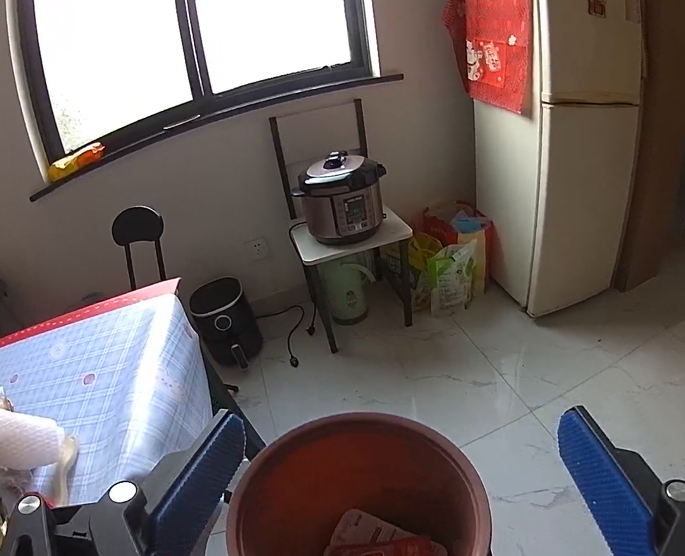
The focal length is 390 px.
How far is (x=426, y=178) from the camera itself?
1659 mm

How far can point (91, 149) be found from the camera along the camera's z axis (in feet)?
4.00

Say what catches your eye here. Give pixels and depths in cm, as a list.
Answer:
- brown bin (359, 517): 44.6 cm

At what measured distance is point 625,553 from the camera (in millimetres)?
52

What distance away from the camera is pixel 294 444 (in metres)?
0.41

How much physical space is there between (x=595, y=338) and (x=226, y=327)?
1448mm

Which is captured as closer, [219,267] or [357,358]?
[357,358]

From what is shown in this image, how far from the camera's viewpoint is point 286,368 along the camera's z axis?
4.856 ft

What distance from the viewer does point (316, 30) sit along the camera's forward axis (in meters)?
1.40

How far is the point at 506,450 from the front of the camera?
1.01 m

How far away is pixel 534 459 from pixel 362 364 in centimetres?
71.2

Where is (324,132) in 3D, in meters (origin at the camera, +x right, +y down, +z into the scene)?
(-0.083, -0.574, 1.462)

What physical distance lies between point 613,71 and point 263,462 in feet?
4.67

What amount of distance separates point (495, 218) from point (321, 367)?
3.014ft

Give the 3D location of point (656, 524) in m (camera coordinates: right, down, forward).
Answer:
(0.063, 0.052, 0.048)

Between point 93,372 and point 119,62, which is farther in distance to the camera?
point 119,62

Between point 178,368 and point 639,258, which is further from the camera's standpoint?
point 639,258

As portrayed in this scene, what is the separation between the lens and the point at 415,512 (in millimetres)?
438
